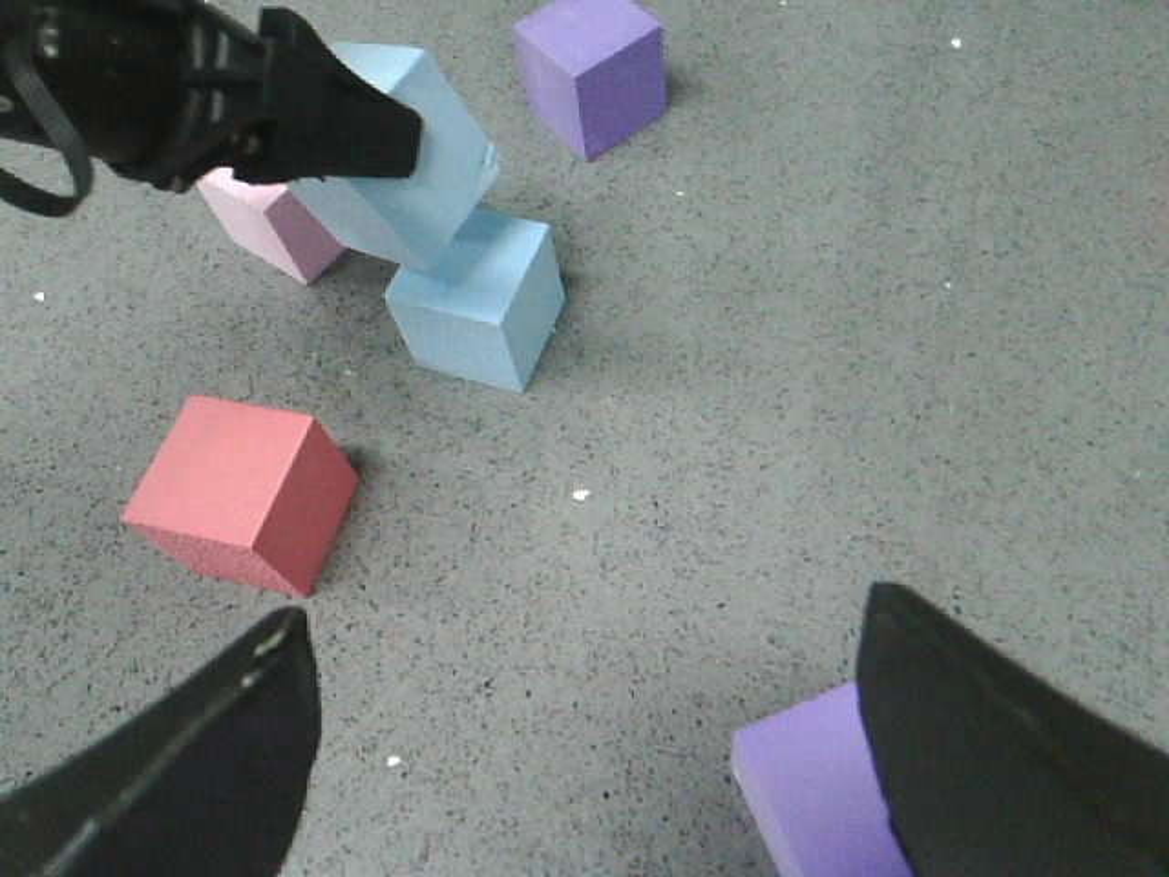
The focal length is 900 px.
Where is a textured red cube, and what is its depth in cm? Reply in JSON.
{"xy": [245, 492], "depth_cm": 36.6}
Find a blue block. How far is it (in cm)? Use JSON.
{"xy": [477, 315], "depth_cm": 39.9}
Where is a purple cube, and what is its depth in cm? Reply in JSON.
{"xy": [590, 53], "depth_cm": 48.0}
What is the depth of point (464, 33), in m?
0.597
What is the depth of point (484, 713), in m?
0.370
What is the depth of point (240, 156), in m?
0.291
